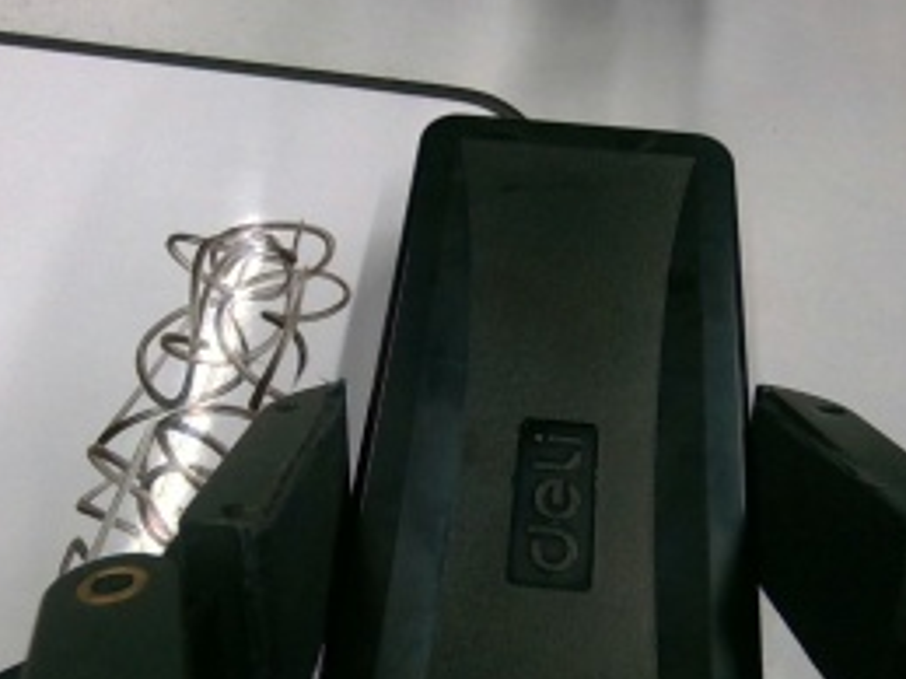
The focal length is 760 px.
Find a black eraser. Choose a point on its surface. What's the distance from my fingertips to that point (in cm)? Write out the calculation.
Where the fingertips would meet: pixel (547, 442), depth ≈ 11.4 cm
Black eraser: pixel (554, 481), depth ≈ 8.3 cm
Forward = object depth - fingertip depth = 8.3 - 11.4 = -3.1 cm
Right of the fingertips ≈ -0.2 cm
Down from the fingertips ≈ 0.2 cm
Straight-line distance = sqrt(forward^2 + right^2 + down^2) = sqrt((-3.1)^2 + (-0.2)^2 + 0.2^2) = 3.1 cm
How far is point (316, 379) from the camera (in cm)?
13.0
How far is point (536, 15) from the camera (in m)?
0.181
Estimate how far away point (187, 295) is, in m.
0.137
